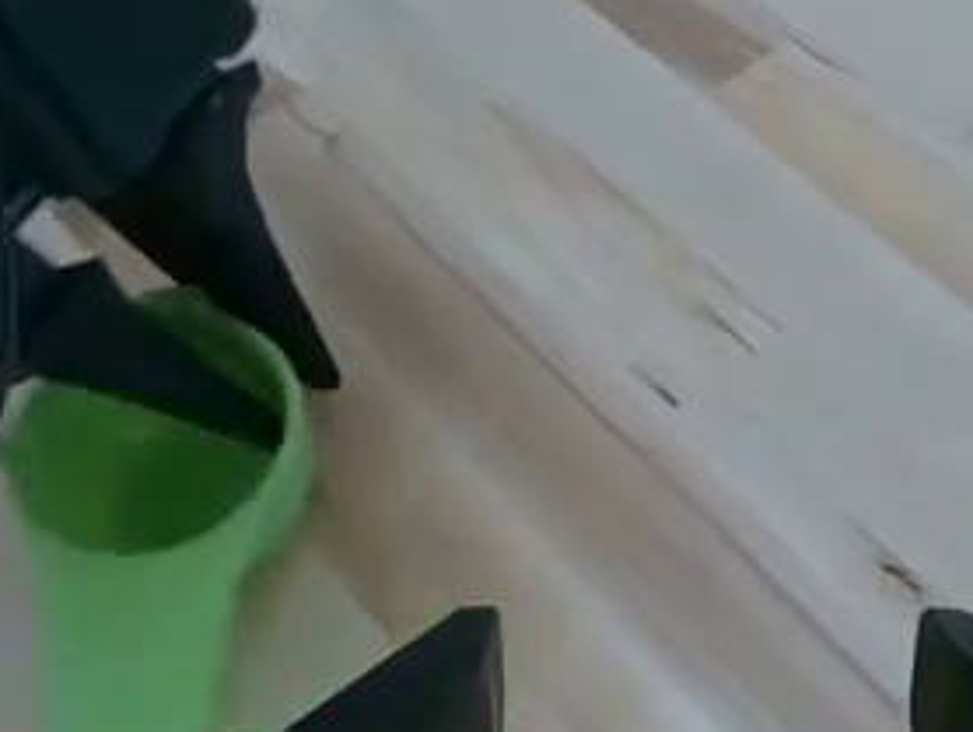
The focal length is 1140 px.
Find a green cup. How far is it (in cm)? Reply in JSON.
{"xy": [159, 509], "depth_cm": 28.0}
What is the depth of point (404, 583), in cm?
27.5
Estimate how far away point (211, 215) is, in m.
0.251
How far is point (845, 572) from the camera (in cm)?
27.4
